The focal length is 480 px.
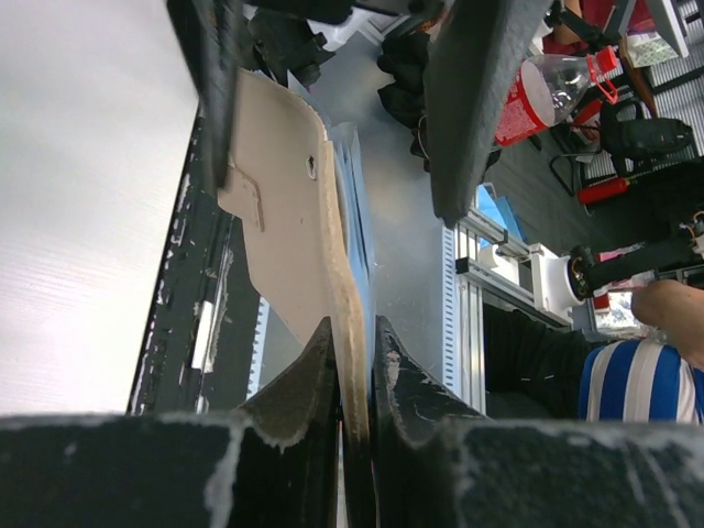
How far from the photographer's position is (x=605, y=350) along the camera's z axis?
3.353 ft

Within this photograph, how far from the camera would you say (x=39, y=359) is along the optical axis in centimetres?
38.6

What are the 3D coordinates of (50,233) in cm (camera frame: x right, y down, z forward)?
(-26.1, -2.6, 41.4)

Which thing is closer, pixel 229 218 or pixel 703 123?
pixel 229 218

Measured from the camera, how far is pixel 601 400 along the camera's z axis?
935 mm

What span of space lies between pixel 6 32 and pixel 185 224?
0.743 feet

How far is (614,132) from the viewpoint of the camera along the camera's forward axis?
359.1 centimetres

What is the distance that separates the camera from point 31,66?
436 millimetres

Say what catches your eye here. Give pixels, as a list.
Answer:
- tan wall (289, 219)

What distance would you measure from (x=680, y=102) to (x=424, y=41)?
3.99 m

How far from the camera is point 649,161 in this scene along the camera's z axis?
3714mm

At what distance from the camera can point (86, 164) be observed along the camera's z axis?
1.476ft

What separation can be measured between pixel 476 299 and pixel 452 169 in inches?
30.55

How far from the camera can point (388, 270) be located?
0.72m

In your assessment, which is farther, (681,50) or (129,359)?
(681,50)

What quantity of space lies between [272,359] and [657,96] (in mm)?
4485

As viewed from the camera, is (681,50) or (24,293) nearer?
(24,293)

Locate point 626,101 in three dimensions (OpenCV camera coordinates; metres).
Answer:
(2.102, -1.244, 3.576)
